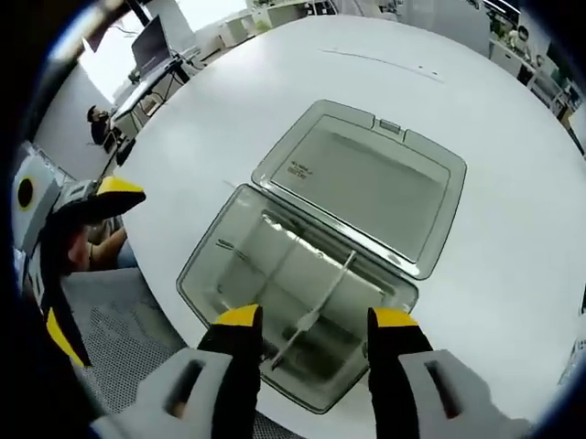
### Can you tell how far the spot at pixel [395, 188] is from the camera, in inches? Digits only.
5.8

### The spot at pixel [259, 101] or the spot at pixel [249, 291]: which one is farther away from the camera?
spot at pixel [259, 101]

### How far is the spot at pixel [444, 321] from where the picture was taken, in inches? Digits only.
5.0

